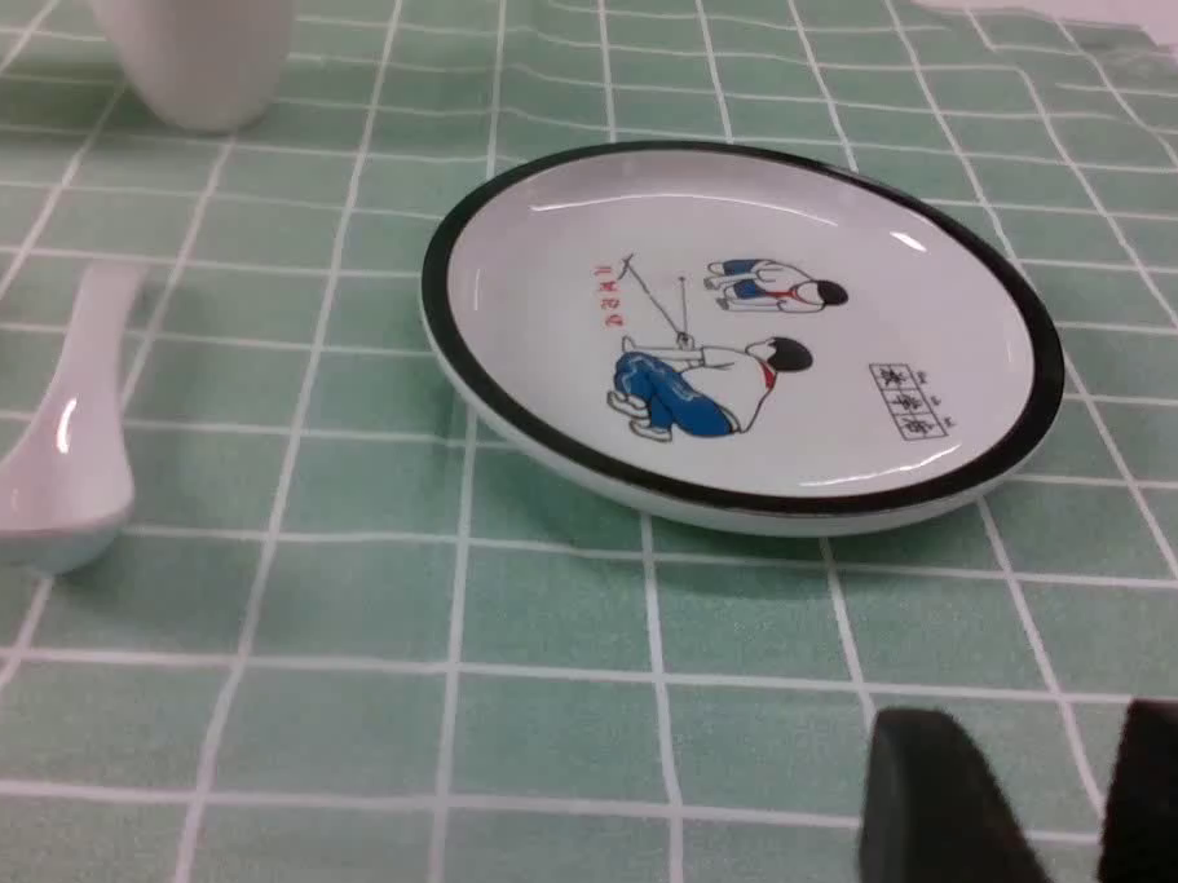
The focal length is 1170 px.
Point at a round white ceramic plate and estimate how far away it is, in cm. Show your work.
Position in the image: (737, 336)
Edge pixels: (420, 280), (1061, 399)
Apparent size = sqrt((1061 - 420)^2 + (399 - 280)^2) = 652 px
Physical size: about 18.9 cm
Distance = focal length * physical size / apparent size = 1170 * 18.9 / 652 = 33.9 cm
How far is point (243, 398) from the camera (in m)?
0.334
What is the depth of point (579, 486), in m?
0.322
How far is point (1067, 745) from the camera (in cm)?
27.6
